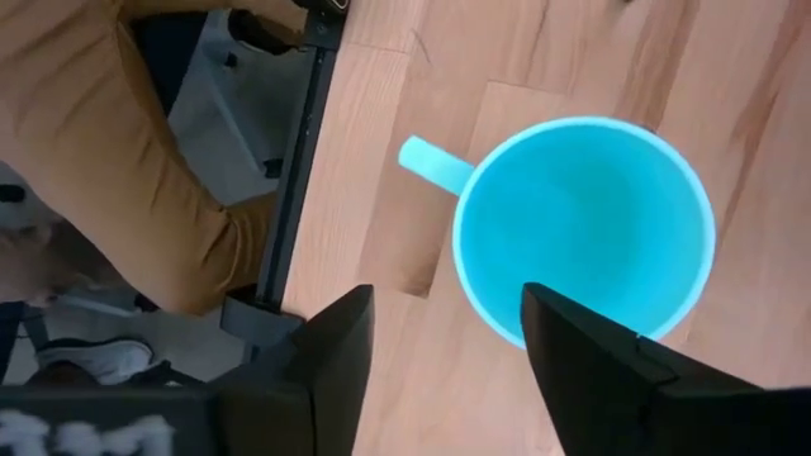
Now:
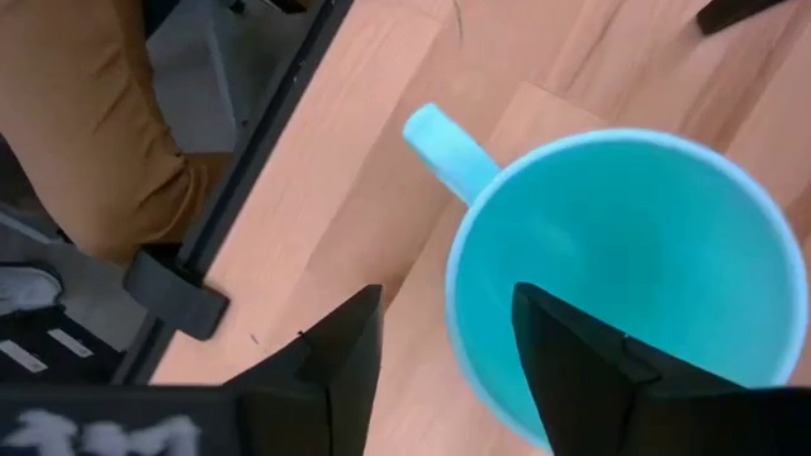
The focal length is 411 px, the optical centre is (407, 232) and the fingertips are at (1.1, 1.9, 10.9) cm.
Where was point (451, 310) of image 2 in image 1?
[468, 289]
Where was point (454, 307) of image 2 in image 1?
[469, 286]
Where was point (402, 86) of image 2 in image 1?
[392, 116]
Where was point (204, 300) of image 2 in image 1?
[286, 324]
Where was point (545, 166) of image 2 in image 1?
[511, 157]
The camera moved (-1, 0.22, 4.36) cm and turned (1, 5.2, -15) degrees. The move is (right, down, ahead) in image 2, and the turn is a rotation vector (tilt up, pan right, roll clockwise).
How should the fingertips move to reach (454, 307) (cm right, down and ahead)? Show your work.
Same point in image 1: (469, 286)
Lens distortion: small
Without the rotation = (469, 286) rotated by (-1, -5.2, 15) degrees = (415, 302)
Shift in x = 415 - 454 = -39 px
Pixels from centre = 415 - 407 = 8 px
Depth = (focal length * move right - pixels from centre * move ahead) / shift = (411 * (-1) - 8 * 4.36) / (-39) = (-411 - 34.88) / (-39) = -445.88 / (-39) = 11.4 cm
Right of the camera = (x - centre x) * depth / focal length = (454 - 407) * 11.4 / 411 = 1.3 cm
Down from the camera = (y - centre y) * depth / focal length = (307 - 232) * 11.4 / 411 = 2.1 cm
From the fingertips = (right, down, depth) - fingertips = (1.3, 2.1, 11.4) - (1.1, 1.9, 10.9) = (0.2, 0.2, 0.5) cm
Between the fingers? yes
